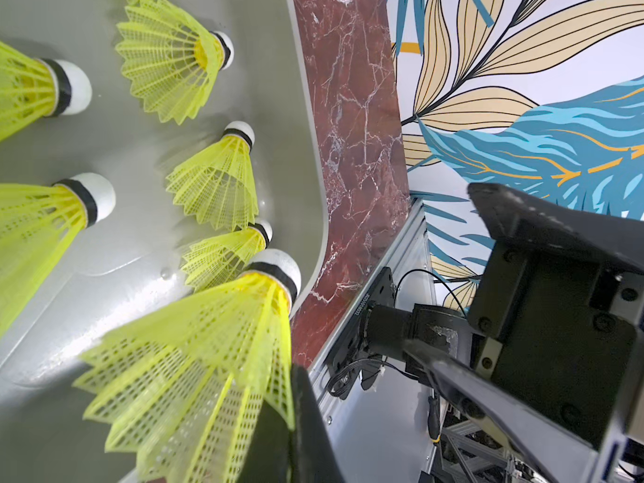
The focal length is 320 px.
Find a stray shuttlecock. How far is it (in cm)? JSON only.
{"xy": [173, 54], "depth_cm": 22.2}
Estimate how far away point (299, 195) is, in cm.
28.0
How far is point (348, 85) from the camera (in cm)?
42.8
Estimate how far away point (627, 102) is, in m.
0.437
